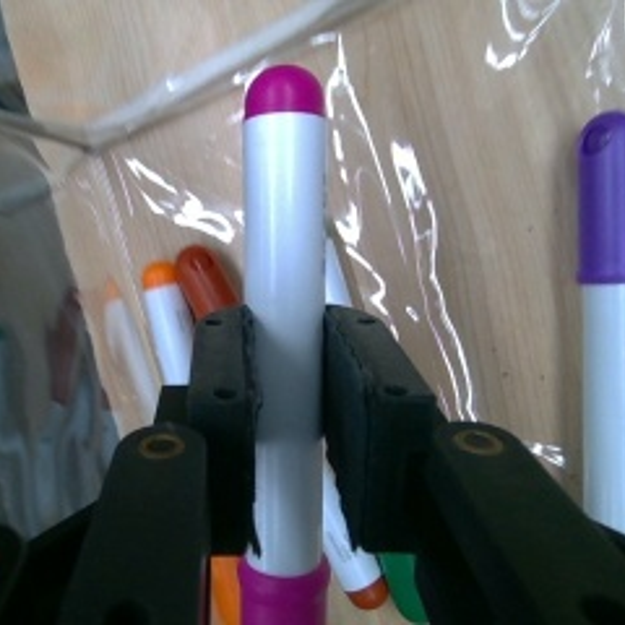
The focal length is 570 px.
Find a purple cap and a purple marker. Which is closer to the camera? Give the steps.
Purple cap: pixel (610, 141), depth ≈ 15.3 cm
Purple marker: pixel (285, 579), depth ≈ 10.8 cm
Depths: 10.8 < 15.3
Closer: purple marker
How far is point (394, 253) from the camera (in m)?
0.185
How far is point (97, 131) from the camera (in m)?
0.213
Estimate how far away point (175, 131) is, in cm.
20.6
